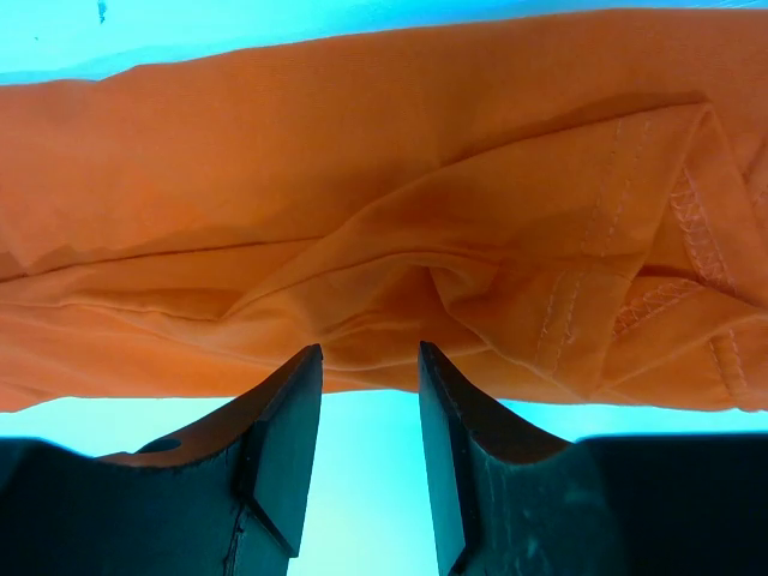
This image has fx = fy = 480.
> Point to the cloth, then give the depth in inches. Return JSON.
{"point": [396, 216], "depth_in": 6.9}
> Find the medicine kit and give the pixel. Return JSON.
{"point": null}
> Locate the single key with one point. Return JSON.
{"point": null}
